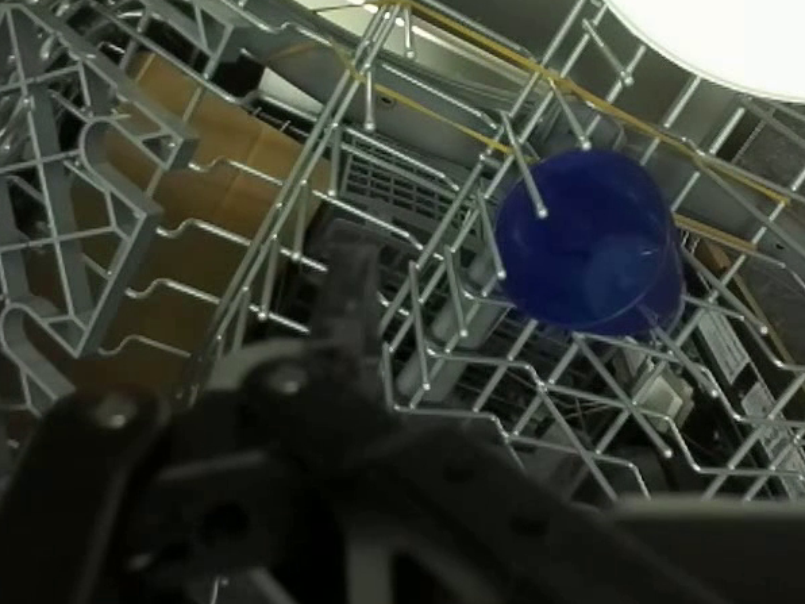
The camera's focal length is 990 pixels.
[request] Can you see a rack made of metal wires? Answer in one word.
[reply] Yes
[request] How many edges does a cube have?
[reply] A cube has twelve edges.
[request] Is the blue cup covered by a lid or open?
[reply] The blue cup is open, with no lid on it.
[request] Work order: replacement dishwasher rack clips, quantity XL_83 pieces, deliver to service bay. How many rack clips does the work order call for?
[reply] The work order calls for XL_83 pieces.
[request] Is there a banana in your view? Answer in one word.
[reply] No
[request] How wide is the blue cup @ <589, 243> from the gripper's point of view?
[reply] Roughly 75 mm.
